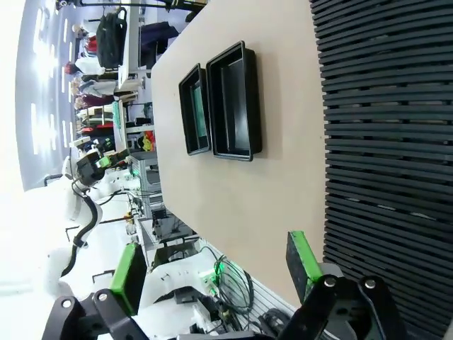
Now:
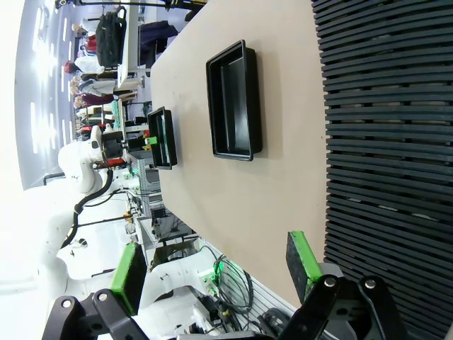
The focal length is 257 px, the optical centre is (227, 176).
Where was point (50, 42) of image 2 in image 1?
[51, 43]
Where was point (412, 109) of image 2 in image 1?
[410, 109]
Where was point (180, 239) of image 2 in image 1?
[180, 240]
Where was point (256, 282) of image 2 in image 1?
[256, 282]
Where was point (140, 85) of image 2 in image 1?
[141, 86]
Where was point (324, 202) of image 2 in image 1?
[323, 202]
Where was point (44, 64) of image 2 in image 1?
[45, 65]
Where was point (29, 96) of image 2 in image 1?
[30, 97]
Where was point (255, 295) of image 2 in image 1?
[256, 296]
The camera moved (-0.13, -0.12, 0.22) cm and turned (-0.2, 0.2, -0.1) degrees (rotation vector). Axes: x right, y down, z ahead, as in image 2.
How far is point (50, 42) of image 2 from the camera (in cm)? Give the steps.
In image 1: (51, 43)
Lens distortion: too large to triangulate
Depth ≈ 432.2 cm
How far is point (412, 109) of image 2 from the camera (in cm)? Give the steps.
In image 1: (410, 109)
Lens distortion: too large to triangulate
Depth ≈ 17.2 cm
